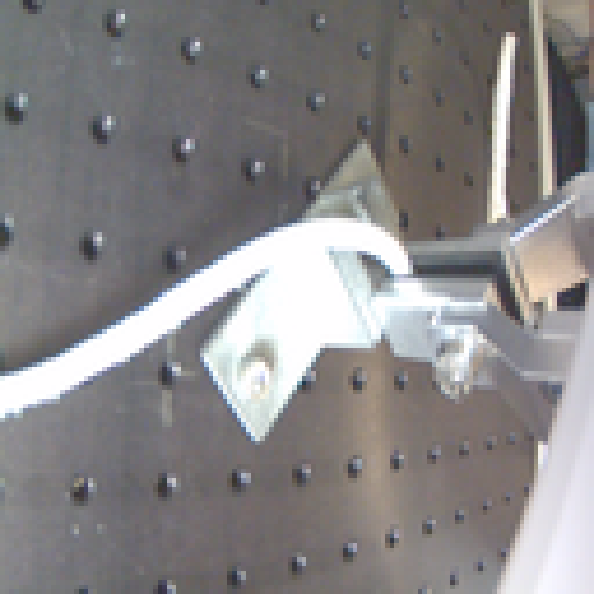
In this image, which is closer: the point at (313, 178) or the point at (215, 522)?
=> The point at (215, 522)
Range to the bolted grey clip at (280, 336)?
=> About 15.4 cm
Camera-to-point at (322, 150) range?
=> About 17.1 cm
